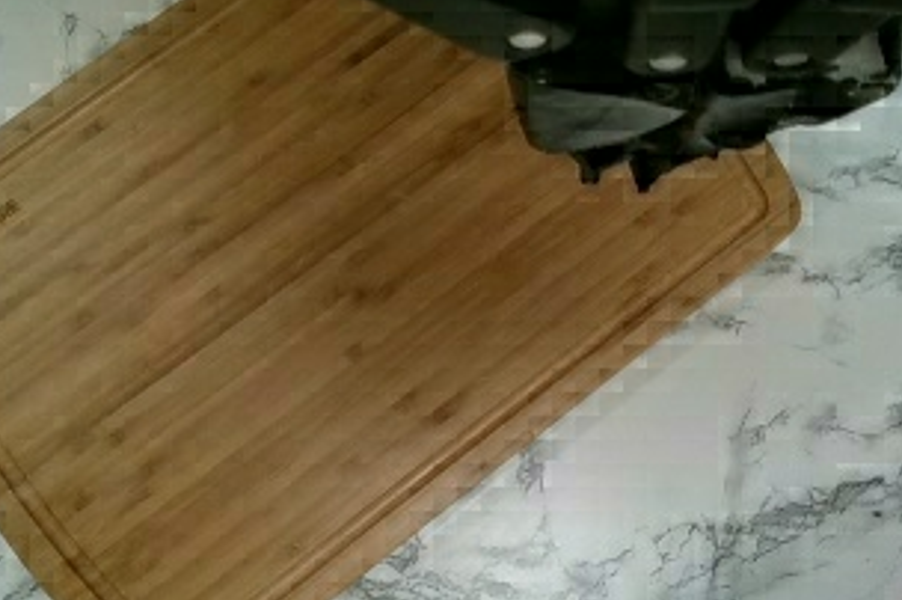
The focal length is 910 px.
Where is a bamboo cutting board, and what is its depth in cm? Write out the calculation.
Location: (307, 331)
Opposite edges: (140, 31), (489, 471)
Span in the image = √((489 − 140)² + (471 − 31)²) = 562 px
Actual span ≈ 29.5 cm
Depth = focal length × actual span / span in the image = 910 × 29.5 / 562 = 47.8 cm
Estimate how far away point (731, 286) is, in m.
0.471
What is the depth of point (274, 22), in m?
0.485
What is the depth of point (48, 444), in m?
0.447
